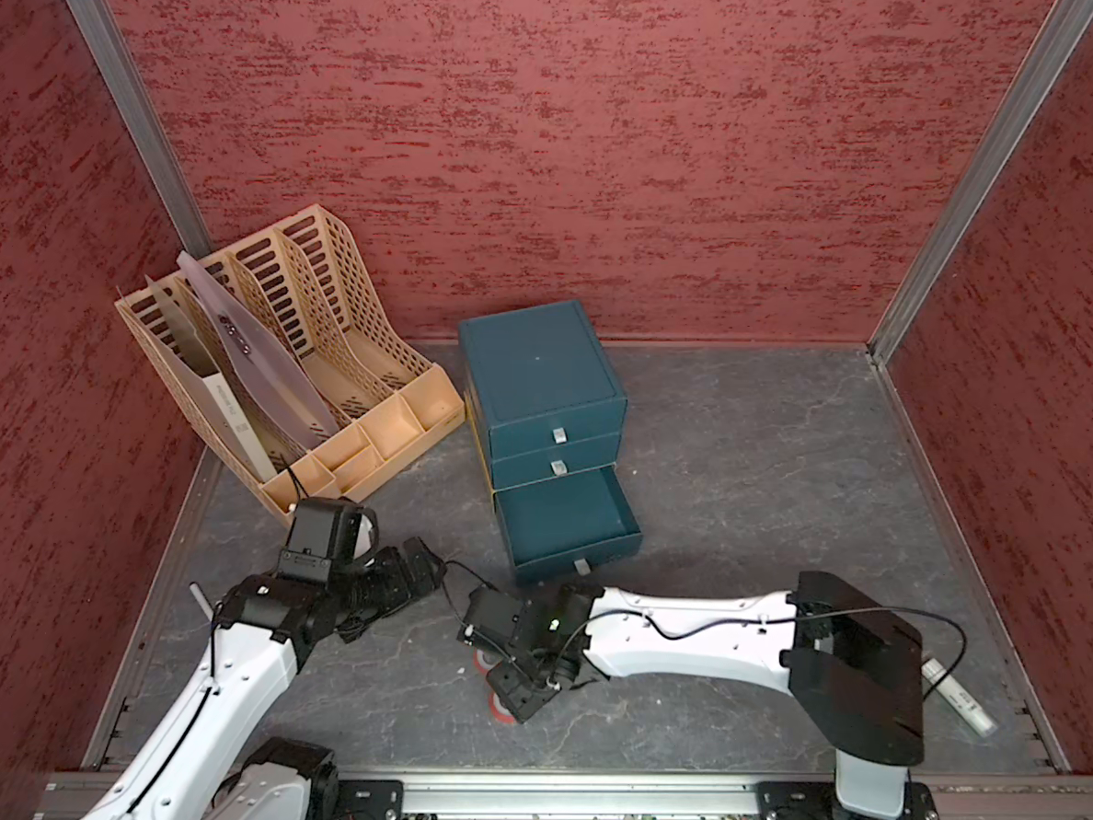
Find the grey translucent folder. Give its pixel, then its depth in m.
(304, 413), 1.132 m
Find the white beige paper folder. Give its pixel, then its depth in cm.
(239, 417), 83.1 cm
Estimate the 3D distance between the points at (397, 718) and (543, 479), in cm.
35.7
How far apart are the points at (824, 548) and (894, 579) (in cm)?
9.9
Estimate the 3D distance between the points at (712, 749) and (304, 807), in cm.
47.2
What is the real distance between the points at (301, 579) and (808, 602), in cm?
44.1
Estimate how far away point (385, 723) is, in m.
0.822
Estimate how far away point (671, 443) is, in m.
1.104
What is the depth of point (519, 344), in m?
0.929
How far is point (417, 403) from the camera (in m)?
1.054
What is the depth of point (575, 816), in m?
0.768
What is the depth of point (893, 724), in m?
0.456
